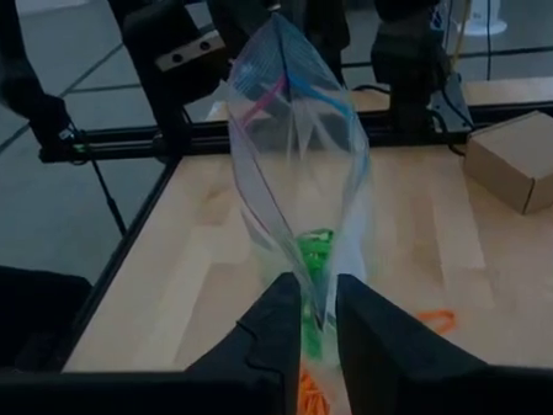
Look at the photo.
I need to move sideways to line up with the small cardboard box at x=535, y=160, and the move is 27.5cm to the right.
The forward offset of the small cardboard box at x=535, y=160 from the gripper's fingertips along the gripper's axis is 33.4cm.
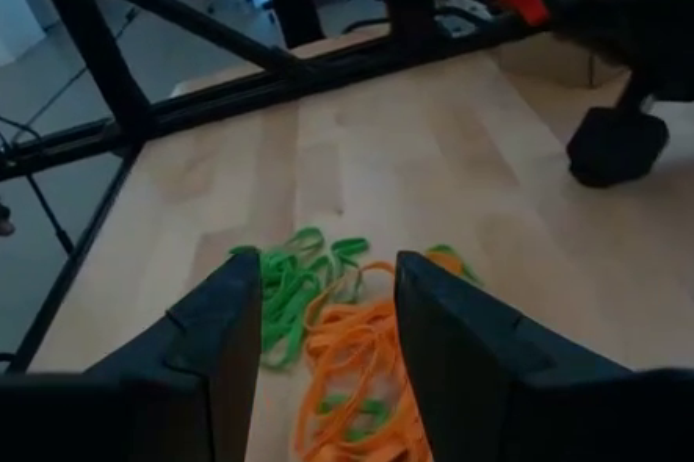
I need to move sideways to line up with the small cardboard box at x=545, y=58, and the move is 23.6cm to the right.
The forward offset of the small cardboard box at x=545, y=58 from the gripper's fingertips along the gripper's axis is 37.8cm.
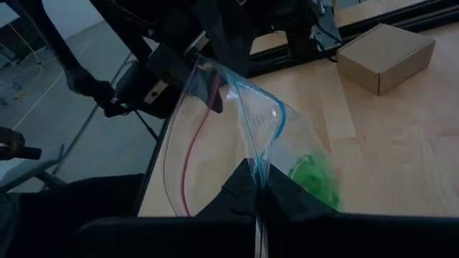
I need to move sideways to line up with the small cardboard box at x=386, y=56, and the move is 25.1cm to the right.
The forward offset of the small cardboard box at x=386, y=56 from the gripper's fingertips along the gripper's axis is 31.2cm.
